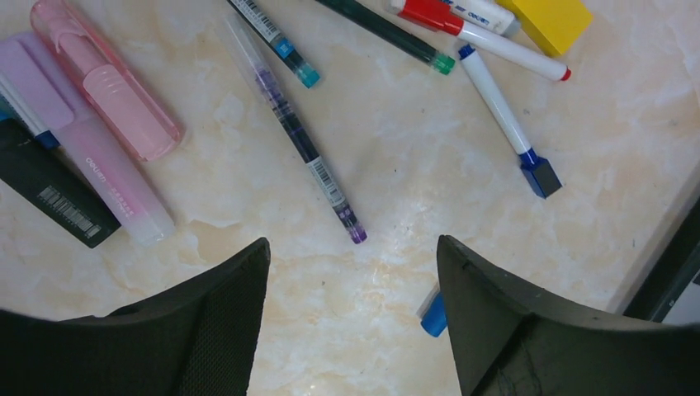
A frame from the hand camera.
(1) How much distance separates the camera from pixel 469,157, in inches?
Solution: Approx. 8.6 in
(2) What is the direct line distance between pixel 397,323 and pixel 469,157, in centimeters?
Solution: Approx. 12.2 cm
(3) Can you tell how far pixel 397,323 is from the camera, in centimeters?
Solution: Approx. 24.7 cm
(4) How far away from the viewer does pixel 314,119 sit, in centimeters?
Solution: Approx. 20.2 cm
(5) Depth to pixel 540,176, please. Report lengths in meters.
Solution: Approx. 0.213 m
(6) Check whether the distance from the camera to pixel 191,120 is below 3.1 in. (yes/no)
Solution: No
